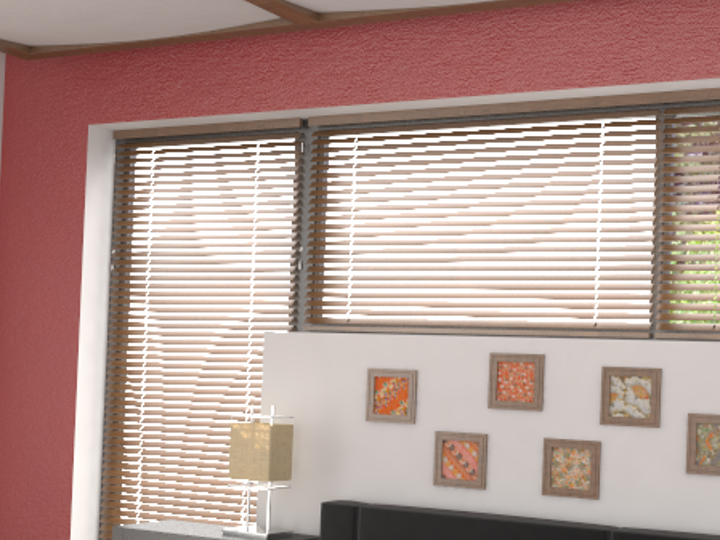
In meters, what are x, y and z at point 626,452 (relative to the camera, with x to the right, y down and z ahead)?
(0.90, 0.63, 4.95)

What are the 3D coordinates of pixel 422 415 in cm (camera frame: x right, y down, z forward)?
(23, 54, 529)

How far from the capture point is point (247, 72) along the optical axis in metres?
5.88

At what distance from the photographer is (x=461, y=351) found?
17.2 ft

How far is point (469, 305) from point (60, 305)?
1.87m

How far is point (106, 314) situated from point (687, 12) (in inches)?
110

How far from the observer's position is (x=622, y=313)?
5.30 m

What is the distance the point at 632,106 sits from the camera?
537cm

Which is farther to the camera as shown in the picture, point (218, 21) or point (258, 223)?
point (258, 223)

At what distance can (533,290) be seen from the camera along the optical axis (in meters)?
5.50

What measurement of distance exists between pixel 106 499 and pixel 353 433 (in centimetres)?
142

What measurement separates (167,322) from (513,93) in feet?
6.06

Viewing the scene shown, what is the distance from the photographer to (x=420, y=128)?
5.70m

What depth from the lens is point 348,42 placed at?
568 centimetres

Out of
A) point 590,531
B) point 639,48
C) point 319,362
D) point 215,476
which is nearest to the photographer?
point 590,531

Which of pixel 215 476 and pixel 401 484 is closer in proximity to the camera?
pixel 401 484

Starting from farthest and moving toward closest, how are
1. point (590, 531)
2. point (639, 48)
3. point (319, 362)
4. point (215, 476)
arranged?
point (215, 476) > point (319, 362) > point (639, 48) > point (590, 531)

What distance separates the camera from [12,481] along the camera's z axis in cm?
627

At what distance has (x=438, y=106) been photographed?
5.64 meters

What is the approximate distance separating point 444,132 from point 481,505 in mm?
1484

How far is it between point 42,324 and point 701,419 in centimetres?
292

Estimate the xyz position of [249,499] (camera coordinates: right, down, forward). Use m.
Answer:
(-0.42, 0.87, 5.34)

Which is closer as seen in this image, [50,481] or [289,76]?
[289,76]
